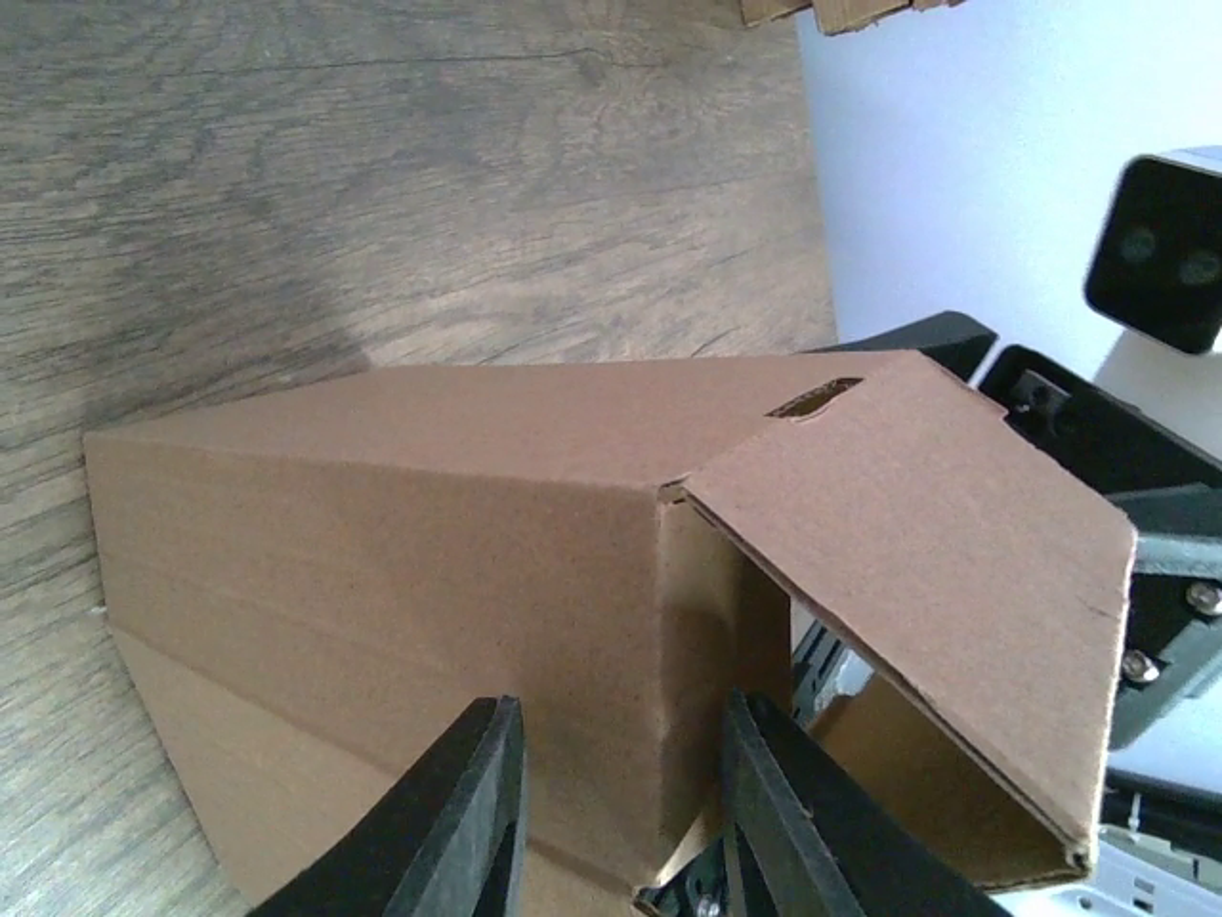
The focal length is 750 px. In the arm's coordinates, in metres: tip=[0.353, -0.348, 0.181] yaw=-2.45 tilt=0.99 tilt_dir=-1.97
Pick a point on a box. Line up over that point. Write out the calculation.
Box: pixel (346, 558)
Spot straight below the gripper: (623, 737)
Offset right in the image ≈ -0.006 m
Offset up in the image ≈ 0.019 m
Image right, in the arm's axes = (cos(yaw), sin(yaw)) = (cos(-2.45), sin(-2.45)) = (-0.770, -0.638)
Image up, in the arm's axes = (-sin(yaw), cos(yaw)) = (0.638, -0.770)
Move = offset right × image right + offset up × image up = -0.006 × (-0.770, -0.638) + 0.019 × (0.638, -0.770) = (0.017, -0.011) m
Goal = tip + move = (0.353, -0.348) + (0.017, -0.011) = (0.370, -0.359) m
Distance to move = √(0.017² + (-0.011)²) = 0.02025 m
Lined up before moving (within 0.02 m)? 0.02025 ≥ 0.02, so no
